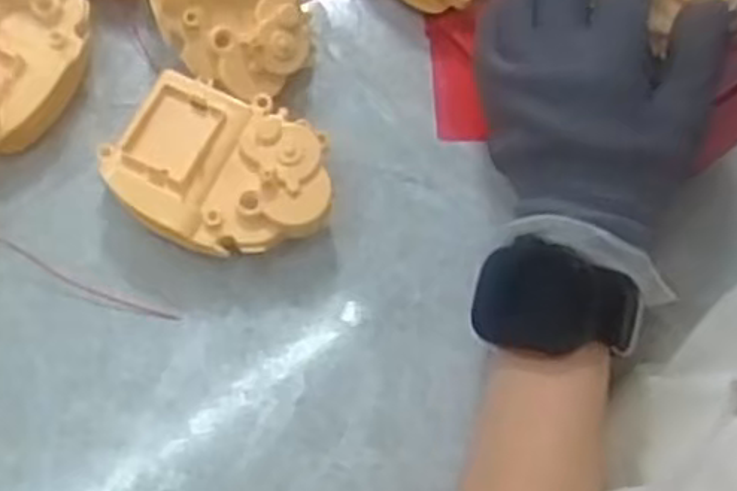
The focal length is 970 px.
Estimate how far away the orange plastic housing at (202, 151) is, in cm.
44.4
